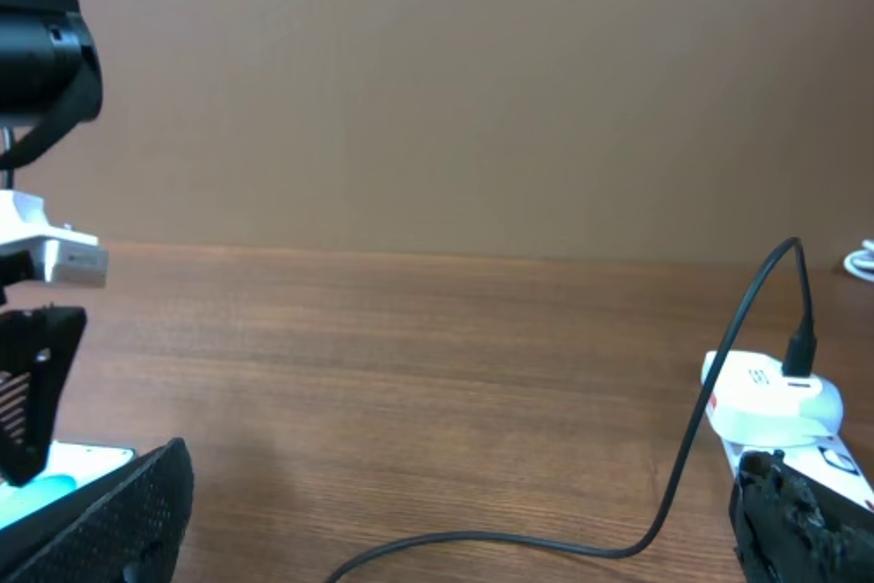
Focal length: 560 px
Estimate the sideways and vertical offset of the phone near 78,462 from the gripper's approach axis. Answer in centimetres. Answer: left by 24.2 cm, then down by 18.3 cm
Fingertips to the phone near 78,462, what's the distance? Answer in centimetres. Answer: 35.9 cm
